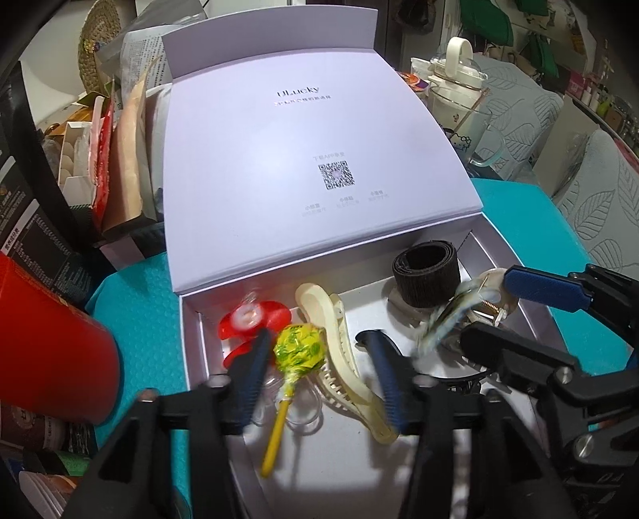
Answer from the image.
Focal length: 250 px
[INFO] the spot at (161, 293) depth (from camera): 17.7 cm
[INFO] 3D distance between the spot at (406, 129) and the spot at (362, 405): 19.3 cm
[INFO] depth at the spot at (339, 449): 12.4 cm
[INFO] larger camera distance the spot at (398, 283) or the spot at (179, 231): The spot at (398, 283)
[INFO] line length the spot at (339, 449) to the spot at (467, 372): 10.5 cm
[INFO] Euclidean the spot at (161, 293)–the spot at (179, 231): 8.3 cm
